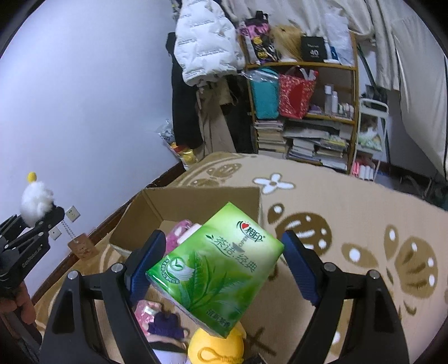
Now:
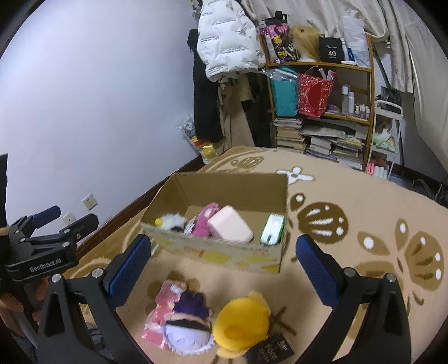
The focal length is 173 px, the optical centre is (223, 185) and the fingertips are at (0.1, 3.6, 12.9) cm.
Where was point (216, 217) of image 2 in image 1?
[187, 235]
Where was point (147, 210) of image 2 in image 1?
[116, 230]
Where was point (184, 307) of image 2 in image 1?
[158, 329]
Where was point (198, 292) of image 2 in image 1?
[172, 313]
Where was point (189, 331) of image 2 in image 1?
[164, 353]
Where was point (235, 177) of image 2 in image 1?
[205, 192]
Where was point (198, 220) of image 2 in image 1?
[167, 238]
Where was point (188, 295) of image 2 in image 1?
[161, 316]
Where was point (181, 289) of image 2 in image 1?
[154, 310]
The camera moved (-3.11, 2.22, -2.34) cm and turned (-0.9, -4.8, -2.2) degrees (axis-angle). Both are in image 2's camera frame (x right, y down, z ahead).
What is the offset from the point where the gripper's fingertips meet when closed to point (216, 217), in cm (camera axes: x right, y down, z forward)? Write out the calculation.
Same point in image 1: (187, 235)
Lens distortion: too large to triangulate
Depth ≈ 30.5 cm
Right of the camera = (x − centre x) × depth / focal length = (216 − 223) × 30.5 / 173 = -1.2 cm
Down from the camera = (y − centre y) × depth / focal length = (217 − 185) × 30.5 / 173 = 5.6 cm
Offset = (right, down, depth) − fingertips = (-1.2, 5.6, 30.5) − (0.1, 3.6, 12.9) = (-1.3, 2.0, 17.6) cm
Between the fingers? no
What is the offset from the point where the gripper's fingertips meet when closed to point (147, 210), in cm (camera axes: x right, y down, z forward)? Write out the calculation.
Same point in image 1: (116, 230)
Lens distortion: too large to triangulate
Depth ≈ 30.2 cm
Right of the camera ≈ -14.3 cm
Down from the camera ≈ 4.7 cm
Offset = (right, down, depth) − fingertips = (-14.3, 4.7, 30.2) − (0.1, 3.6, 12.9) = (-14.4, 1.1, 17.3) cm
Between the fingers? no
